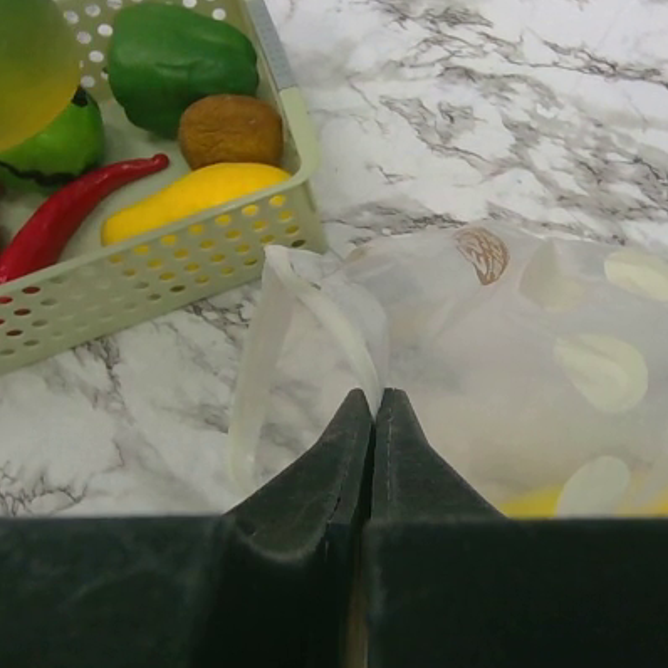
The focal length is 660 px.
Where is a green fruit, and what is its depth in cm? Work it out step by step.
Location: (54, 156)
Edge pixels: (4, 185), (102, 116)
Apparent size = √((102 − 4)² + (185 − 116)²) = 120 px
True size ≈ 7.5 cm
Depth = focal length × true size / apparent size = 660 × 7.5 / 120 = 41.2 cm
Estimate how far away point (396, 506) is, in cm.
8.3
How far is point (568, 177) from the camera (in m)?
0.41
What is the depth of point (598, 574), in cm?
3.2
